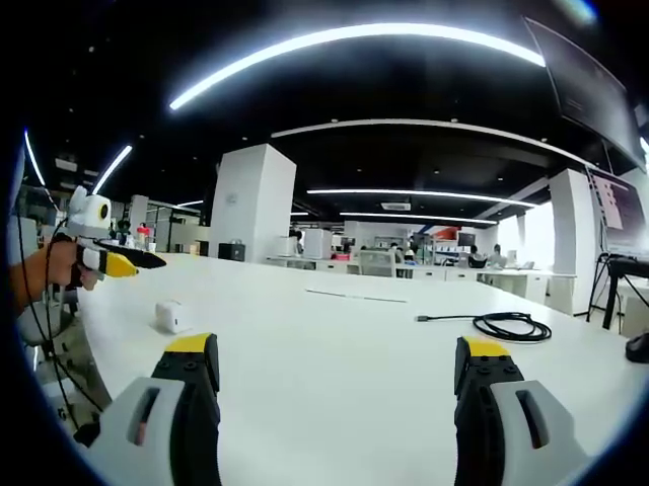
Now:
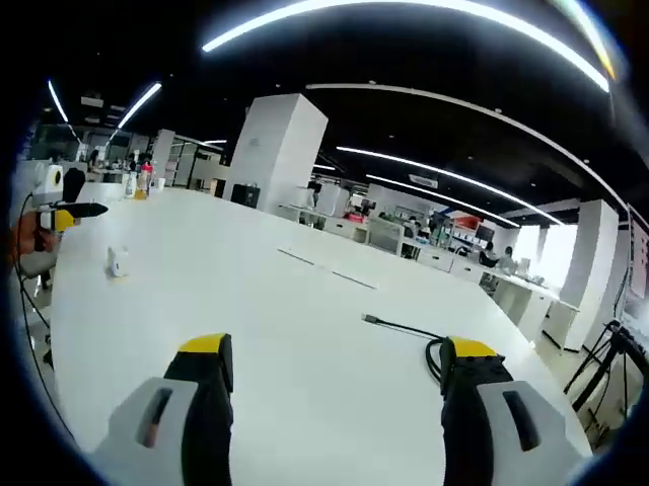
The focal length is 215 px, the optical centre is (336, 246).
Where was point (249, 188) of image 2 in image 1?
[235, 246]
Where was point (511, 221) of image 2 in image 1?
[488, 220]
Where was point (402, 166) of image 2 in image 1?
[373, 197]
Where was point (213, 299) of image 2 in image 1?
[294, 335]
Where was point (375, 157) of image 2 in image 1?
[346, 193]
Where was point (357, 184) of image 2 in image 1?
[333, 225]
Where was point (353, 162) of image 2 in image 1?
[325, 203]
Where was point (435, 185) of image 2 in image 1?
[408, 207]
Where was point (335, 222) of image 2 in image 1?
[325, 264]
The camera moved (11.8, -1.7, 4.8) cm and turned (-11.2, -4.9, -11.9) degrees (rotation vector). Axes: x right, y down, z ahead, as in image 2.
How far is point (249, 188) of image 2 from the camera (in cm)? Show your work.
Match in image 1: (235, 246)
Lens distortion: too large to triangulate
Estimated depth ≈ 278.7 cm
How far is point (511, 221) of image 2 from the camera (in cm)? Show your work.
Match in image 1: (488, 220)
Lens distortion: too large to triangulate
Estimated depth ≈ 441.7 cm
